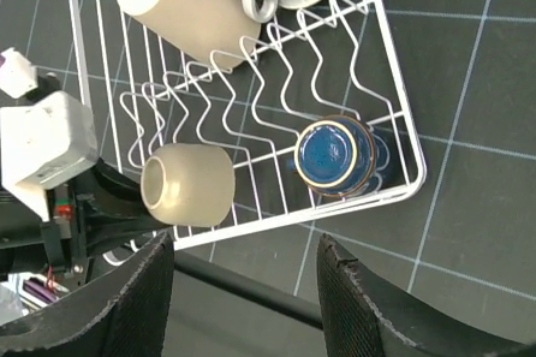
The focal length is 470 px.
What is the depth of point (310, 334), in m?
0.460
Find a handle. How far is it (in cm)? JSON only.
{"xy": [263, 12], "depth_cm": 45.4}
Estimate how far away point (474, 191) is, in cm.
39.3
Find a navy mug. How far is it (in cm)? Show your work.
Location: (343, 159)
Endpoints: (347, 117), (347, 196)
Size in pixels = 196 - 117 = 79 px
Actual size ≈ 6.0 cm
Distance = focal length * actual size / size in pixels = 470 * 6.0 / 79 = 35.7 cm
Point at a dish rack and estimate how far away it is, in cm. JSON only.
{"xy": [249, 111], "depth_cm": 50.9}
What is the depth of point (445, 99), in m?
0.408
